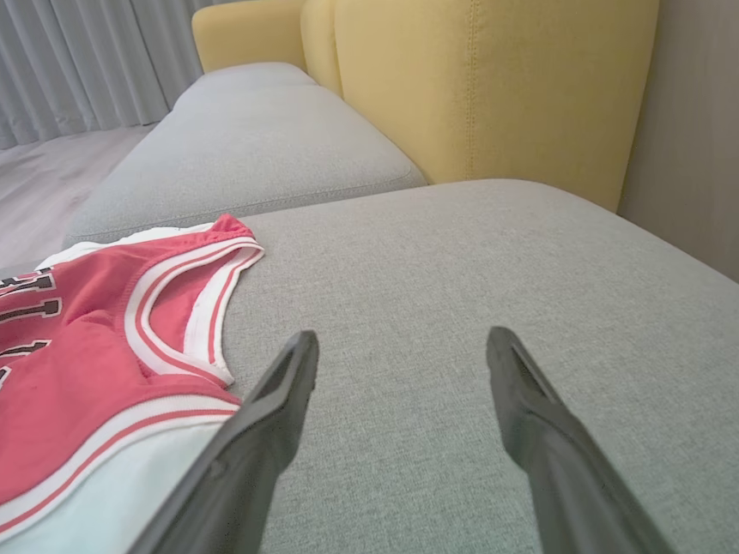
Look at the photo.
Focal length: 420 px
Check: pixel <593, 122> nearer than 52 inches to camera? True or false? true
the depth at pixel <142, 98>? Roughly 130.9 inches from the viewpoint.
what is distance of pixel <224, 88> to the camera I'd say 64.0 inches.
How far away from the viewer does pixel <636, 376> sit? It's about 8.4 inches away.
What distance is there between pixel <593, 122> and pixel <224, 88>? Around 55.0 inches, point to point.
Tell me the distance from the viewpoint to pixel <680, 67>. The depth is 22.3 inches.
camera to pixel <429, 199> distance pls 17.8 inches from the camera.
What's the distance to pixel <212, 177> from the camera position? I'd say 27.1 inches.
